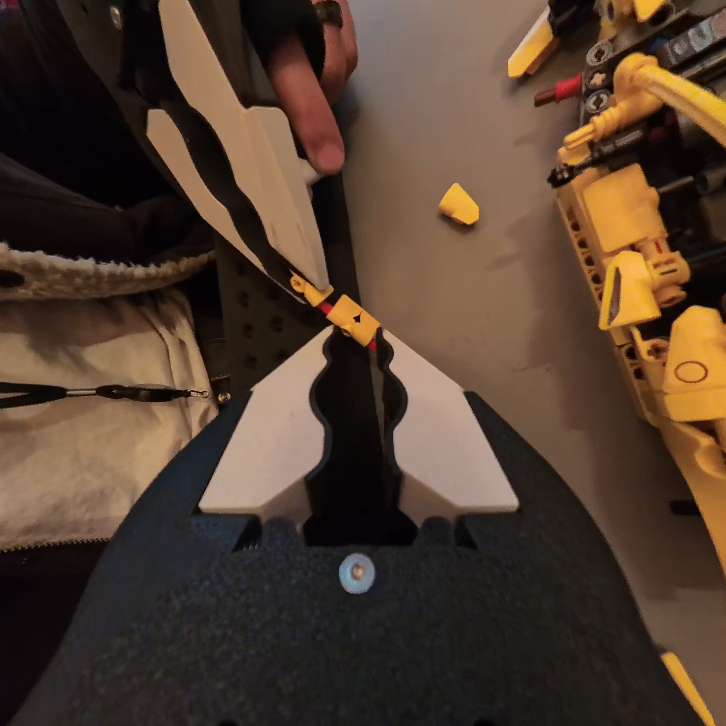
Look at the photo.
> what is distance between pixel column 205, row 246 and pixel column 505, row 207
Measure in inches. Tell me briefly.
About 9.7 inches, straight-line.
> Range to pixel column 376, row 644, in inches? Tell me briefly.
Close to 1.7 inches.
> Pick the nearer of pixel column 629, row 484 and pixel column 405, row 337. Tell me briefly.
Pixel column 629, row 484 is nearer.
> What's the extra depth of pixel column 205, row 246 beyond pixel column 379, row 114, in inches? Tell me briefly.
Pixel column 205, row 246 is 3.6 inches farther back.
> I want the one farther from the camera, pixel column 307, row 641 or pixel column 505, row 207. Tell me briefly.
pixel column 505, row 207
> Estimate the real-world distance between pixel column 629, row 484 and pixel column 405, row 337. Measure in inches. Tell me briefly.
My estimate is 4.7 inches.
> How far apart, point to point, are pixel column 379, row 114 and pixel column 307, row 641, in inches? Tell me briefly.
About 9.1 inches, straight-line.
